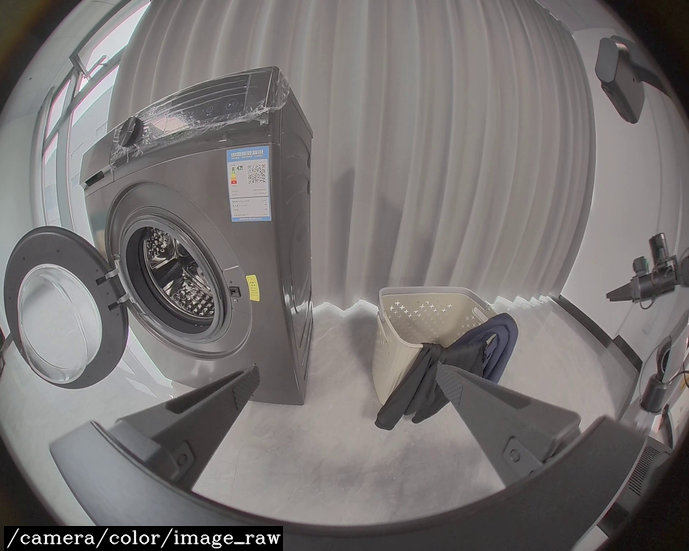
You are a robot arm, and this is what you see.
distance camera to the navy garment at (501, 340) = 38.4 cm
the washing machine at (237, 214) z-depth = 25.9 cm
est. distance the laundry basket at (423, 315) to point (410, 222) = 42.2 cm
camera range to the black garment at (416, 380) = 38.8 cm
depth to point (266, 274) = 30.8 cm
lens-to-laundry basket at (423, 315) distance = 66.4 cm
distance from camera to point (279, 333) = 37.2 cm
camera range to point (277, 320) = 35.5 cm
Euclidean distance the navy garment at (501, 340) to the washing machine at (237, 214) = 65.3 cm
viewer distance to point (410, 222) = 81.1 cm
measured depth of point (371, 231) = 90.8 cm
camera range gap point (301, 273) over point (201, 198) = 25.4 cm
